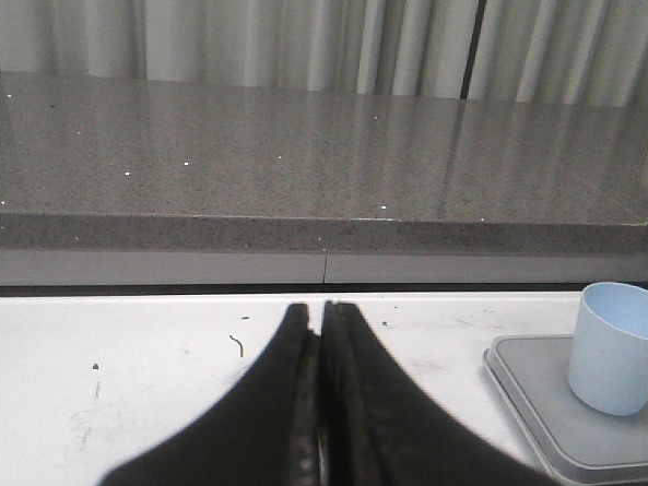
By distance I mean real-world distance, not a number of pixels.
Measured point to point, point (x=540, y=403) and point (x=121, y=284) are 42.8 centimetres apart.
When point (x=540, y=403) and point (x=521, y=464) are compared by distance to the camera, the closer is point (x=521, y=464).
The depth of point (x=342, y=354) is 9.6 centimetres.
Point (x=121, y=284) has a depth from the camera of 58.7 centimetres.
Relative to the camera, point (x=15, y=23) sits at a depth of 103.9 centimetres.
